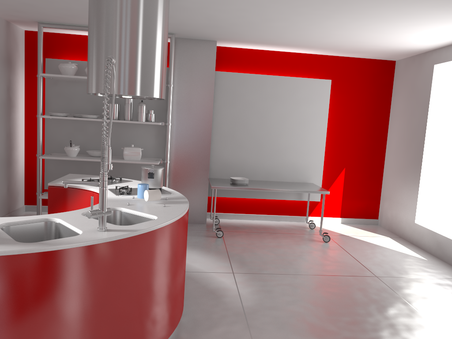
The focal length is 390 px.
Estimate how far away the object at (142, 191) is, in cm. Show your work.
Edges: (142, 183), (142, 198)
True size: about 11.4 cm
Size in pixels = 198 - 183 = 15 px
Depth = focal length * true size / size in pixels = 390 * 11.4 / 15 = 296.4 cm
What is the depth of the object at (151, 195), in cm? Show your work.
Edges: (143, 195), (161, 194)
True size: about 12.6 cm
Size in pixels = sqrt((161 - 143)^2 + (195 - 194)^2) = 18 px
Depth = focal length * true size / size in pixels = 390 * 12.6 / 18 = 273.0 cm
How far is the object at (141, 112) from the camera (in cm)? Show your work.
Edges: (142, 100), (141, 122)
True size: about 28.1 cm
Size in pixels = sqrt((142 - 141)^2 + (122 - 100)^2) = 22 px
Depth = focal length * true size / size in pixels = 390 * 28.1 / 22 = 498.1 cm
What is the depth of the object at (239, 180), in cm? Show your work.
Edges: (230, 179), (248, 180)
True size: about 24.8 cm
Size in pixels = sqrt((248 - 230)^2 + (180 - 179)^2) = 18 px
Depth = focal length * true size / size in pixels = 390 * 24.8 / 18 = 537.3 cm
